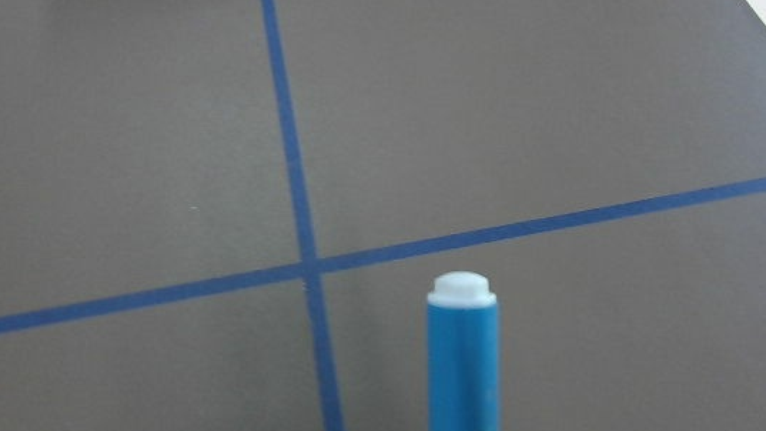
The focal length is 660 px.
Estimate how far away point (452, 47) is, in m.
0.53
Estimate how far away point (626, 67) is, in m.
0.53
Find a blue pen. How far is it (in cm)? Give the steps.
Position in the image: (464, 396)
Endpoints: (430, 396), (498, 396)
Size in the image = 498 - 430 = 68 px
Real size: about 1.5 cm
Depth = focal length * real size / size in the image = 660 * 1.5 / 68 = 14.6 cm
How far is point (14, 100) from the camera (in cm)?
46.4
